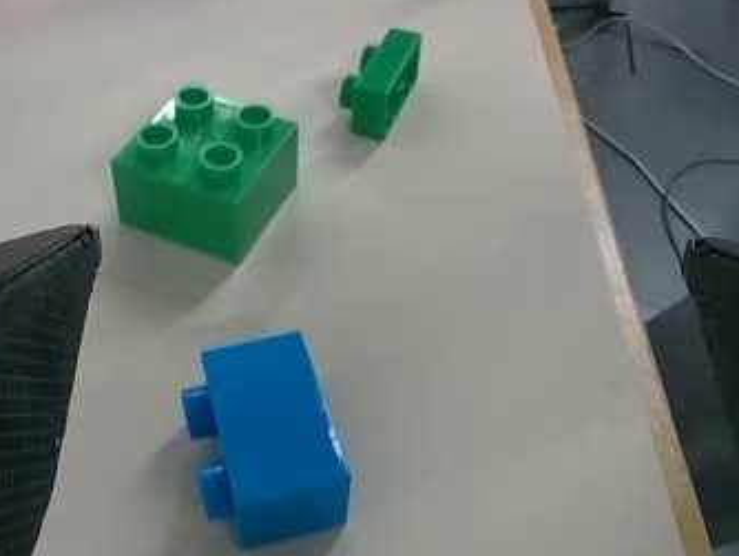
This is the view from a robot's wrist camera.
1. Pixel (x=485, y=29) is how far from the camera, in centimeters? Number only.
27.1
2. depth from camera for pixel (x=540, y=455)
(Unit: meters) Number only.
0.171
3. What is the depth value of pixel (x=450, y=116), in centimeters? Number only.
24.1
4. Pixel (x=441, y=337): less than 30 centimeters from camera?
yes
